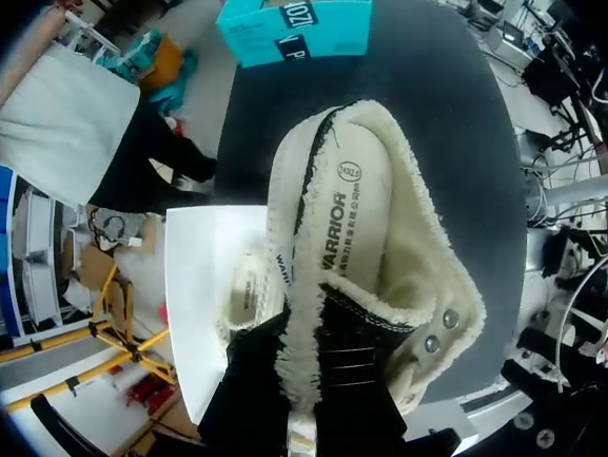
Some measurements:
Estimate the camera's range to point (406, 61).

The photo places point (406, 61) at a depth of 360 mm.

how far away is point (192, 246) from the camera in this shot

The distance between the lens and point (192, 246) is 315 mm.

does point (458, 384) sit closer to the lens than point (154, 284) does
Return a boolean.

True

By how much does the camera's distance to point (131, 346) exceed its distance to point (341, 67)?

The distance from the camera to point (131, 346) exceeds that to point (341, 67) by 436 mm.

how far apart point (154, 284) and point (131, 346)

Measured point to point, point (154, 284) and point (131, 346) are 508 mm apart.

